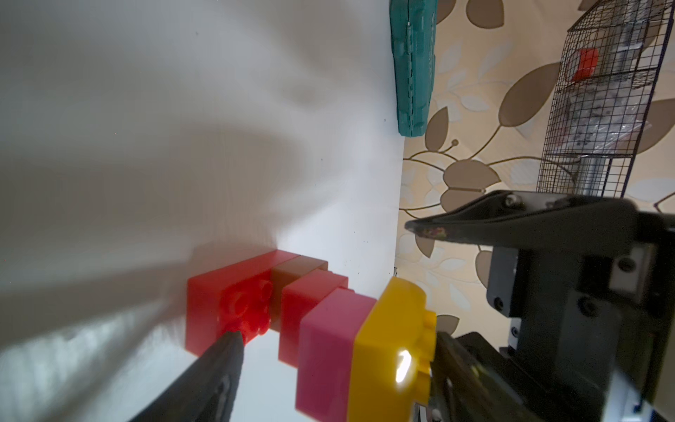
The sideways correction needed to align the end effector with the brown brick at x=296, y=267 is 2.2 cm to the left.
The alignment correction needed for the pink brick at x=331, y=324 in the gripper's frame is 0.2 cm to the left and 1.8 cm up.
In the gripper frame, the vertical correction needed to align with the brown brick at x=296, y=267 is 0.4 cm up.
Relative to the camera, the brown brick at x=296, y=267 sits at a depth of 12.8 cm.
